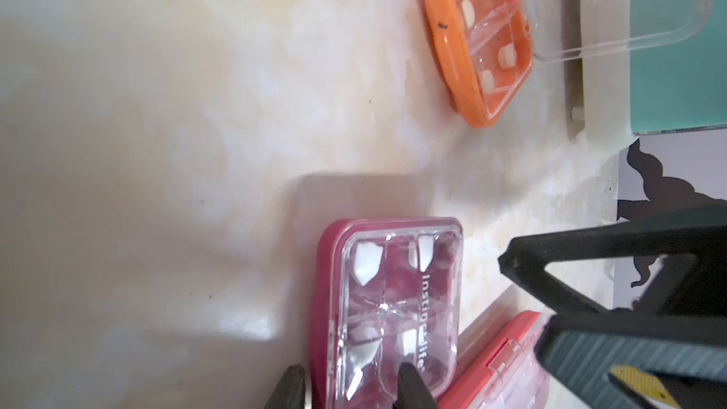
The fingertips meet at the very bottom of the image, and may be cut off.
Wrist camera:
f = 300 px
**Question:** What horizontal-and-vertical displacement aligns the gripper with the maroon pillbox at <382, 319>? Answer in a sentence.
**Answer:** Pointing the fingers straight at the maroon pillbox at <382, 319> calls for a shift of 1.4 centimeters to the right and 0.9 centimeters up.

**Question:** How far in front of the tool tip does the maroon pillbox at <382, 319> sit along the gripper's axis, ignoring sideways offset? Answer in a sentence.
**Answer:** Along the tool axis, the maroon pillbox at <382, 319> sits beyond the tool tip by 1.8 centimeters.

